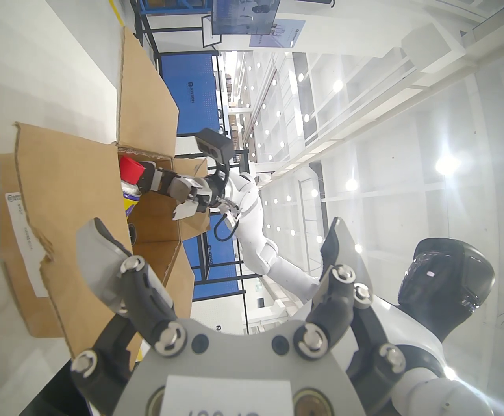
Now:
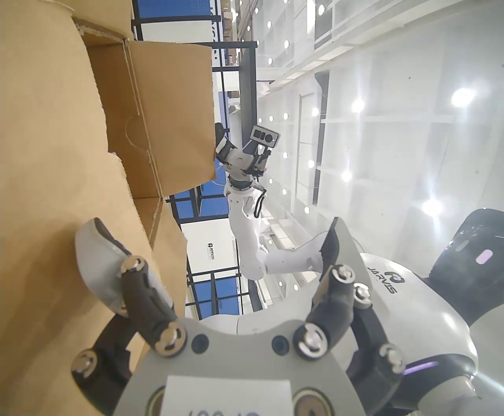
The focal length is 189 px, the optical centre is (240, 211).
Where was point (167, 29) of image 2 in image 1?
[191, 141]
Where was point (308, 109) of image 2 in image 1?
[307, 191]
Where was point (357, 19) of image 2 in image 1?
[336, 122]
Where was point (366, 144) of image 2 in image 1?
[368, 216]
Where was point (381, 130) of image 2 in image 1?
[378, 203]
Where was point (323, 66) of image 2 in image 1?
[314, 158]
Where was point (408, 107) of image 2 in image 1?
[397, 181]
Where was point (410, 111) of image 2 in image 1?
[400, 184]
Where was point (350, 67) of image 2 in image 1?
[338, 156]
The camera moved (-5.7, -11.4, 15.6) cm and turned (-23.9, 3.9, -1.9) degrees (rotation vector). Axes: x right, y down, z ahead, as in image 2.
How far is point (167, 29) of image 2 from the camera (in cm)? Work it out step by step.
Match in image 1: (191, 141)
Lens distortion: too large to triangulate
Depth ~ 221.5 cm
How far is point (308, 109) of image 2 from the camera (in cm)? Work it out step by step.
Match in image 1: (307, 191)
Lens distortion: small
Corrected for the turn = (307, 191) rotated by (23.9, -3.9, 1.9) degrees = (303, 106)
Parallax in x = 303 - 308 = -5 px, too small to triangulate
Depth ~ 492.9 cm
